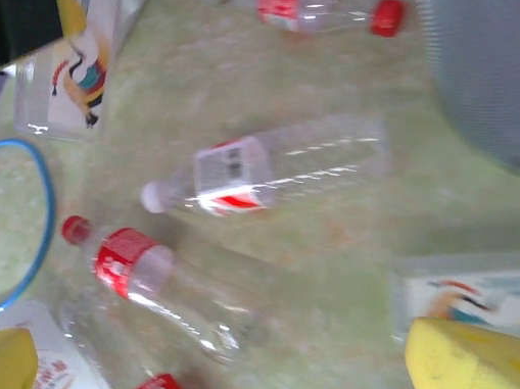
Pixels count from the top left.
Q1. A crop window is centered on the white-labelled bottle seen at 266,176. To re-center it on the red-labelled bottle seen at 159,283, which way should it slide, right or left?
A1. left

Q2. Measuring in pixels up from the bottom edge of the photo, is the white-labelled bottle seen at 266,176 at a greater height than the red-labelled bottle seen at 159,283?
A2. yes

Q3. With y growing downward, would a filter keeping objects whose y is smaller than the y of the white-labelled bottle seen at 266,176 keep the red-labelled bottle seen at 159,283?
A3. no

Q4. With the photo rotated by one half turn, is the red-labelled bottle seen at 159,283 to the left or right of the white-labelled bottle seen at 266,176?
A4. right

